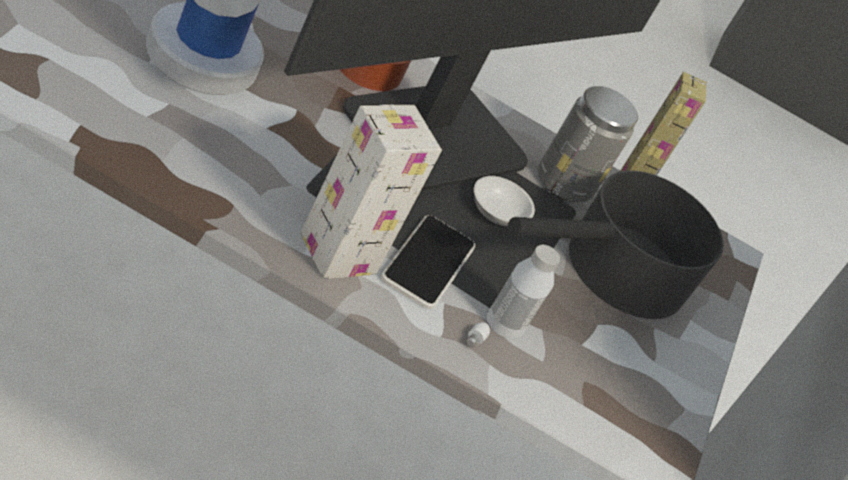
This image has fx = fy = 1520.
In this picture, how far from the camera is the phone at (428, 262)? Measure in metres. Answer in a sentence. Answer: The phone at (428, 262) sits about 1.78 m away.
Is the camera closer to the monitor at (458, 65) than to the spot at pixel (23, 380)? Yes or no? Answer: yes
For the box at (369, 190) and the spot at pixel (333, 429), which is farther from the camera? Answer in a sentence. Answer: My answer is the spot at pixel (333, 429).
